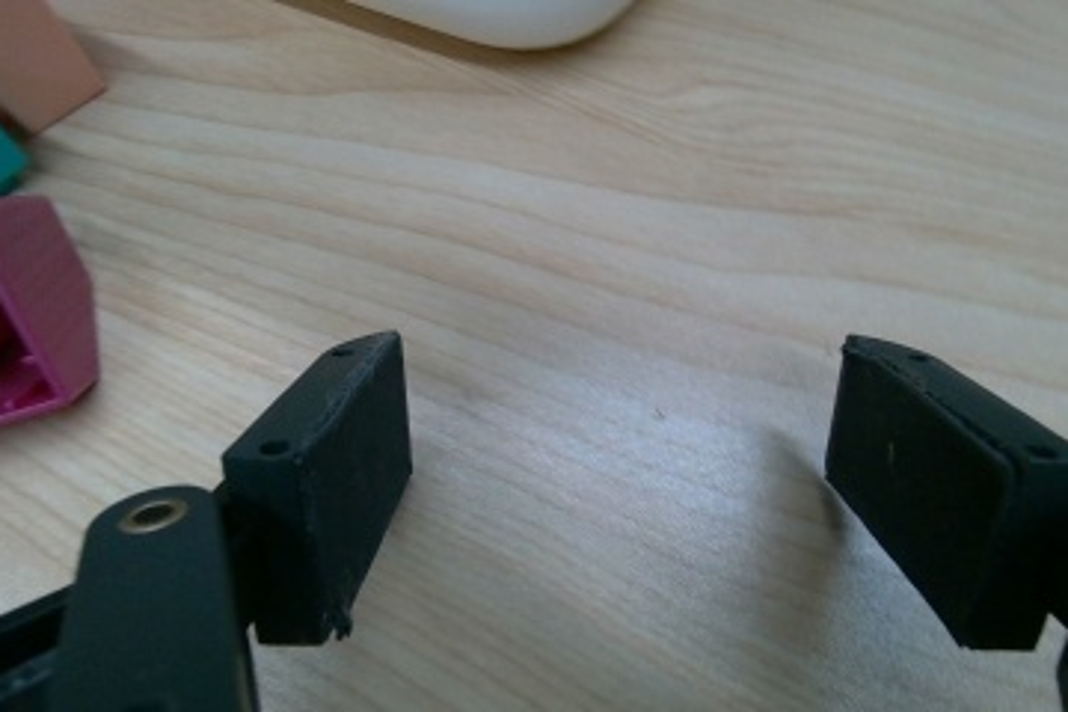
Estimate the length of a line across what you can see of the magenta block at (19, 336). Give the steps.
True span ≈ 3.5 cm
Endpoints: (19, 197), (19, 419)
Span in pixels = 419 - 197 = 222 px
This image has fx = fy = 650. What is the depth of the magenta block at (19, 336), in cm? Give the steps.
Distance from the camera = focal length · true span / span in pixels = 650 · 3.5 / 222 = 10.2 cm
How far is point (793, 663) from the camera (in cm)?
9.3
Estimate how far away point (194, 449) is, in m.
0.105
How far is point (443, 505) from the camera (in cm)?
10.2
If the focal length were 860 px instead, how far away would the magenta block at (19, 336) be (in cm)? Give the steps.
Distance from the camera = focal length · true span / span in pixels = 860 · 3.5 / 222 = 13.6 cm
